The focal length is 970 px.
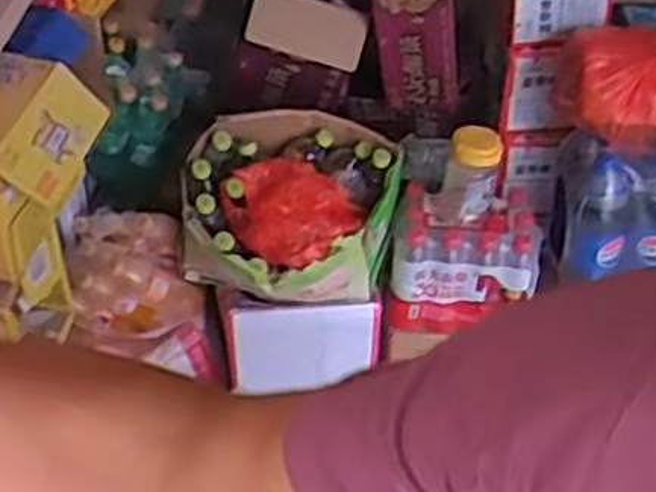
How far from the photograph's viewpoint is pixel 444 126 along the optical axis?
6.748ft

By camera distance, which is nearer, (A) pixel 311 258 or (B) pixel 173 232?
(A) pixel 311 258

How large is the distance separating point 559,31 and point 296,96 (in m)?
0.54

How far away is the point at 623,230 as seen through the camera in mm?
1691

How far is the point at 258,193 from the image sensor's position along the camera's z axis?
1.65 m

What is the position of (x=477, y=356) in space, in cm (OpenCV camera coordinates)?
(5.5, 4.0, 35.4)

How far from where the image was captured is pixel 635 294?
314mm

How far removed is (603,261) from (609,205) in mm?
100

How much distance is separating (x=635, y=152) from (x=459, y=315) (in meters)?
0.42

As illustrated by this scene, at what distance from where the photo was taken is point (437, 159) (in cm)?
203.4

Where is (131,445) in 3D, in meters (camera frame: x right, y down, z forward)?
(-0.095, 0.097, 0.470)

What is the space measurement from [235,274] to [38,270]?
1.053ft

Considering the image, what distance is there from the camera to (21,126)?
1.27 metres

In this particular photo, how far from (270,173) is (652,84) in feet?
2.15

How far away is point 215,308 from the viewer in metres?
1.78

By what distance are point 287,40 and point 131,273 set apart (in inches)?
20.34

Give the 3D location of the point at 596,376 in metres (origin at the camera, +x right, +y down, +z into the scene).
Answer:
(0.083, 0.040, 0.300)

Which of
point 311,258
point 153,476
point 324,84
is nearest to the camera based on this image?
point 153,476

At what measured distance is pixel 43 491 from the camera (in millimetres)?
461

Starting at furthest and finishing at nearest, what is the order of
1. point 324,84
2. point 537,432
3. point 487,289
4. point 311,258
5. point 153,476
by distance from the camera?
1. point 324,84
2. point 487,289
3. point 311,258
4. point 153,476
5. point 537,432

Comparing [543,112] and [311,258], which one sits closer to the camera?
[311,258]

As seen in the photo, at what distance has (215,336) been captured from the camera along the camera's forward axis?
5.945 feet
